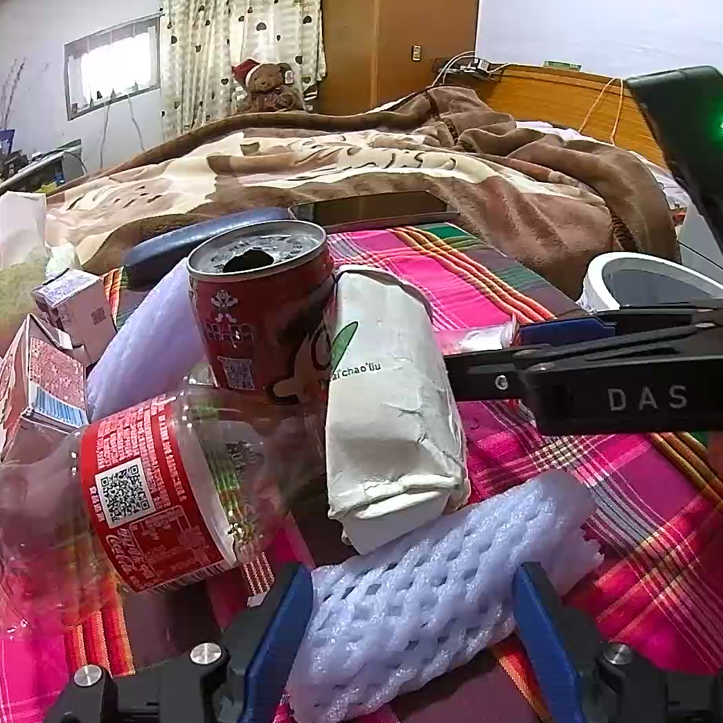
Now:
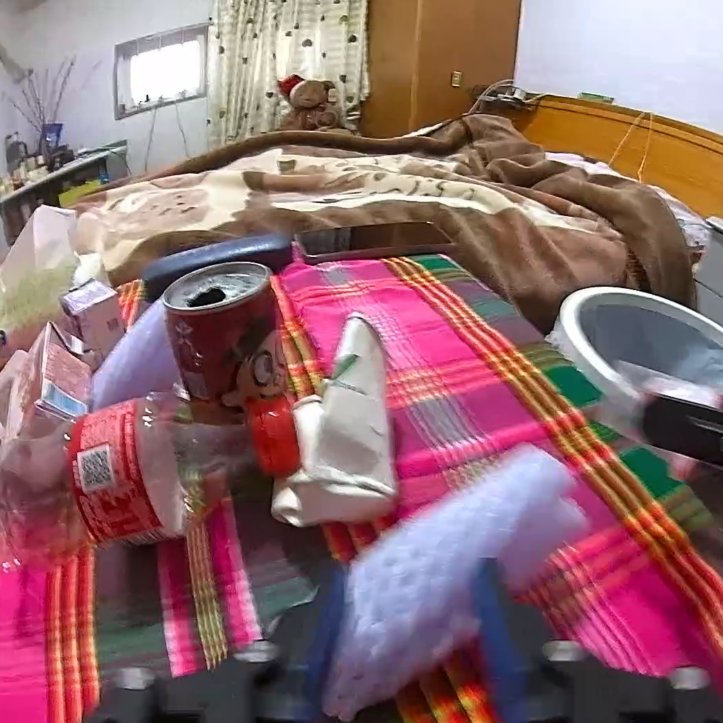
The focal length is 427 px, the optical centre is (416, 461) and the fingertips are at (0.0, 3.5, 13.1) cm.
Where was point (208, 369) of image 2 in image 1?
[257, 351]
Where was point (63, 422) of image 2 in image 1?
[64, 437]
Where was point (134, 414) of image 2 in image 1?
[169, 414]
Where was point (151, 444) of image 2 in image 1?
[200, 451]
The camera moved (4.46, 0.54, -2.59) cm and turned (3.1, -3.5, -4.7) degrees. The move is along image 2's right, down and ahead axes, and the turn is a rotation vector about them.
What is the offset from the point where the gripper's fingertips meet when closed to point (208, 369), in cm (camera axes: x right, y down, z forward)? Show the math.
Match in image 1: (257, 351)
Lens distortion: too large to triangulate
Depth by eye ≈ 15.6 cm
Right of the camera ≈ -8.5 cm
Down from the camera ≈ -3.8 cm
From the fingertips = (right, down, depth) - fingertips = (-8.5, -3.8, 15.6) - (0.0, 3.5, 13.1) = (-8.5, -7.3, 2.5) cm
Between the fingers? no
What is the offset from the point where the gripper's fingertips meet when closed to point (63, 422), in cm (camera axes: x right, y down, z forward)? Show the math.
Match in image 1: (64, 437)
Lens distortion: too large to triangulate
Depth by eye ≈ 13.3 cm
Right of the camera ≈ -14.8 cm
Down from the camera ≈ -1.6 cm
From the fingertips = (right, down, depth) - fingertips = (-14.8, -1.6, 13.3) - (0.0, 3.5, 13.1) = (-14.8, -5.1, 0.2) cm
Between the fingers? no
